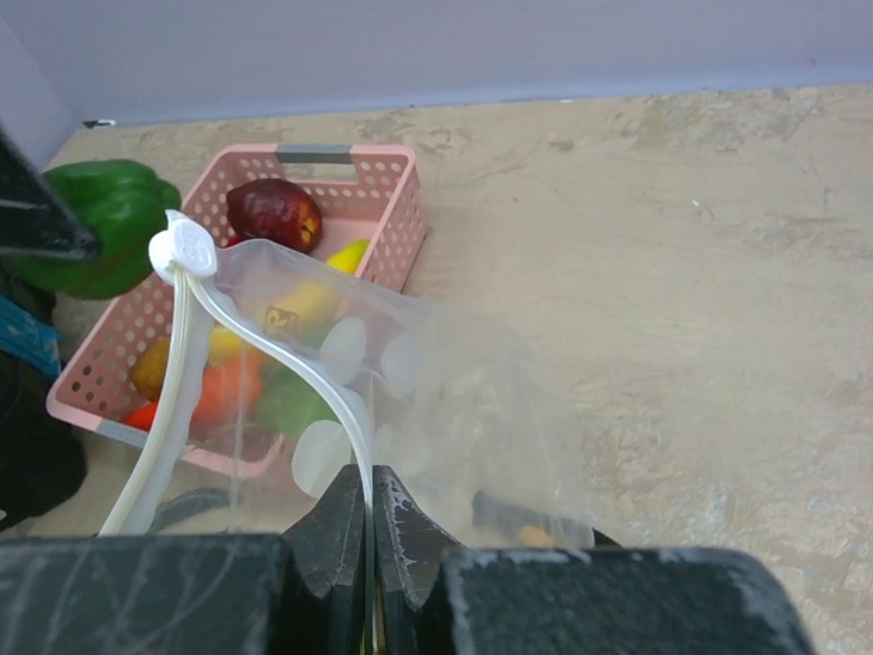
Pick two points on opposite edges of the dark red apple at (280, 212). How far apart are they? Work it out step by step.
Real size ≈ 8.8 cm
Opposite edges: (227, 199), (321, 223)
Size in the image = √((321 - 227)² + (223 - 199)²) = 97 px
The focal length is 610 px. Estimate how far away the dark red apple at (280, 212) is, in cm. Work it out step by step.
Depth = focal length × real size / size in the image = 610 × 8.8 / 97 = 55.3 cm
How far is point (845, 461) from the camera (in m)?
0.352
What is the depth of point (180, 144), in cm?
78.2
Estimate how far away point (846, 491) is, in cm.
34.4
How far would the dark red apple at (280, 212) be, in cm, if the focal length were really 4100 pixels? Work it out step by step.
Depth = focal length × real size / size in the image = 4100 × 8.8 / 97 = 372.0 cm
